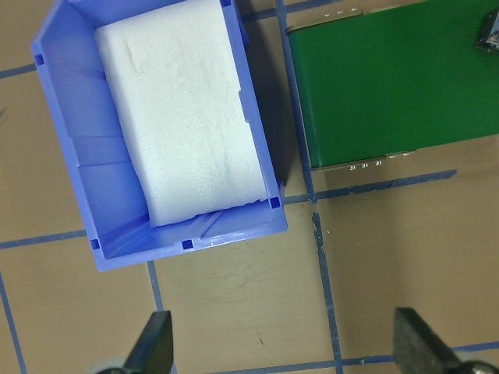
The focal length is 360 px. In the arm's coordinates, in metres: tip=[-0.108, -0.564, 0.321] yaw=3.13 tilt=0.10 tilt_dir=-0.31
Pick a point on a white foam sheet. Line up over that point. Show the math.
White foam sheet: at (167, 56)
Going straight down, the gripper lands at: (284, 232)
Offset right in the image ≈ -0.141 m
Offset up in the image ≈ 0.197 m
Image right, in the arm's axes = (cos(yaw), sin(yaw)) = (cos(3.13), sin(3.13)) = (-1.000, 0.012)
Image up, in the arm's axes = (-sin(yaw), cos(yaw)) = (-0.012, -1.000)
Move = offset right × image right + offset up × image up = -0.141 × (-1.000, 0.012) + 0.197 × (-0.012, -1.000) = (0.139, -0.199) m
Goal = tip + move = (-0.108, -0.564) + (0.139, -0.199) = (0.031, -0.763) m
Distance to move = √(0.139² + (-0.199)²) = 0.243 m
Lined up to begin with (within 0.02 m)? 0.243 ≥ 0.02, so no
